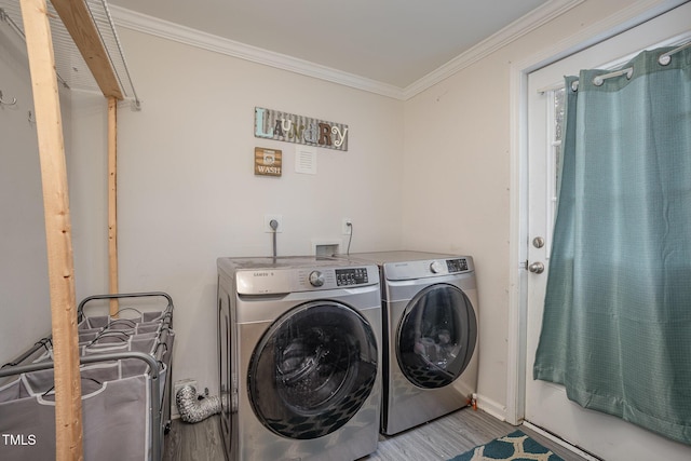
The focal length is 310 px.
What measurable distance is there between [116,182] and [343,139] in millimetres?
1480

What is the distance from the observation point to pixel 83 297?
1.64 meters

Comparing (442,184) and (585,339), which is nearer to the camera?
(585,339)

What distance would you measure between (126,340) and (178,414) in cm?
81

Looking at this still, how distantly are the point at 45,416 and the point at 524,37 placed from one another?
103 inches

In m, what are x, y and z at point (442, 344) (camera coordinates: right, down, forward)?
(0.57, 0.68, 1.84)

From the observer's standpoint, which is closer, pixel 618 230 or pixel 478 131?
pixel 618 230

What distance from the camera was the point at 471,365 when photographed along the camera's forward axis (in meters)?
1.94

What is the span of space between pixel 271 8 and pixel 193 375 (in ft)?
7.00

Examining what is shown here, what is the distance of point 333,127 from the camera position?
2.32 metres

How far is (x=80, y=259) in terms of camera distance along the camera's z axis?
1.64 meters

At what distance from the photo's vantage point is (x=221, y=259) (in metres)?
1.79

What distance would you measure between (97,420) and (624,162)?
86.2 inches

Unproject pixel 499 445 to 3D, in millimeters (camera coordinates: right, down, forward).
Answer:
(797, 1113, 1604)

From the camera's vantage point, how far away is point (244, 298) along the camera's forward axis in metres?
1.22

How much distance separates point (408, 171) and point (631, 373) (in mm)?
1840

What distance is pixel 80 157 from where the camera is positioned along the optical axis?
1.64 metres

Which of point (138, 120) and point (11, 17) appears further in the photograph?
point (138, 120)

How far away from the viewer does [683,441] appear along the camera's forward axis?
1220 millimetres

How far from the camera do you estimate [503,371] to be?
1.85 m

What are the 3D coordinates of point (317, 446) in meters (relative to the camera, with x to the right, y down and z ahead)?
(-0.12, 0.97, 1.39)

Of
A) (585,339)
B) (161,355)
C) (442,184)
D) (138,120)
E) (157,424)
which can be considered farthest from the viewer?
(442,184)

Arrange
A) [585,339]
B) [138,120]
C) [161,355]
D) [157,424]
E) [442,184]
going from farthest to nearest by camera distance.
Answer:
[442,184], [138,120], [585,339], [161,355], [157,424]
